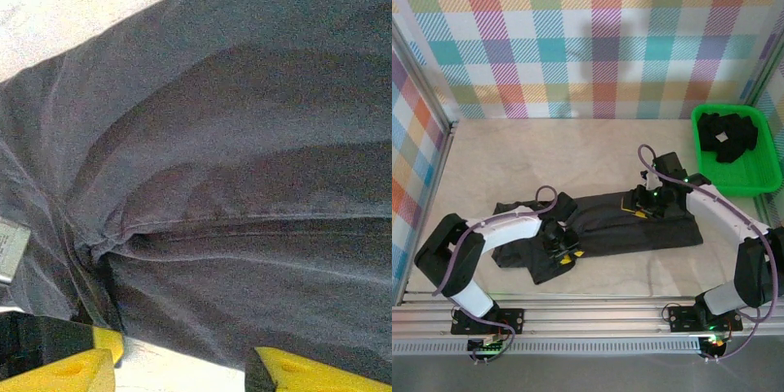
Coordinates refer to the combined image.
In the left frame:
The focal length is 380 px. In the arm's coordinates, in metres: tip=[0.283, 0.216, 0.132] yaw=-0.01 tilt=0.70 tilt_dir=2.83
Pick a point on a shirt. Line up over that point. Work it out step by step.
Shirt: pixel (276, 165)
Spot straight below the gripper: (336, 244)
Error right in the image ≈ -0.032 m
Error up in the image ≈ 0.036 m
Image right, in the arm's axes = (cos(yaw), sin(yaw)) = (cos(-0.01), sin(-0.01)) = (1.000, -0.010)
Image up, in the arm's axes = (-sin(yaw), cos(yaw)) = (0.010, 1.000)
Move = error right × image right + error up × image up = -0.032 × (1.000, -0.010) + 0.036 × (0.010, 1.000) = (-0.032, 0.036) m
New position = tip + move = (0.283, 0.216) + (-0.032, 0.036) = (0.251, 0.252) m
Distance to move = √((-0.032)² + 0.036²) = 0.048 m
Lined up already (within 0.02 m)? 0.048 ≥ 0.02, so no
